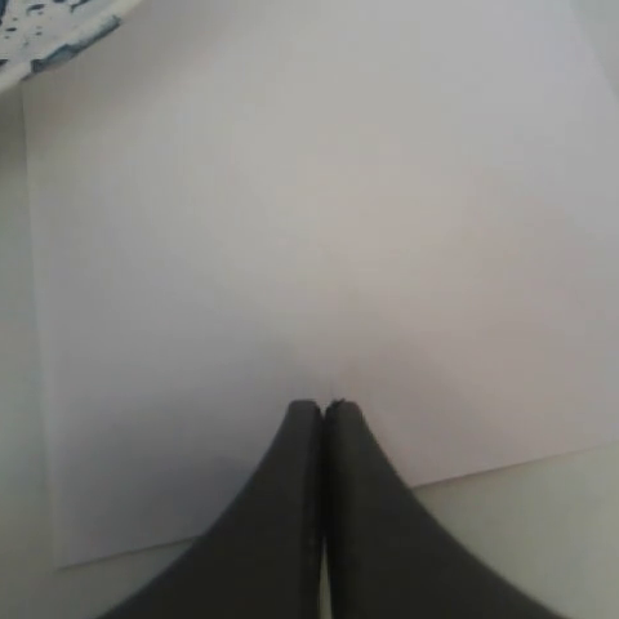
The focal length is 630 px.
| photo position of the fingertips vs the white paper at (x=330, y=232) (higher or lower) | lower |
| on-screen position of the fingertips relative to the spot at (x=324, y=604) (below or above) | above |
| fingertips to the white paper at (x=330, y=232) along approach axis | 5.1 cm |
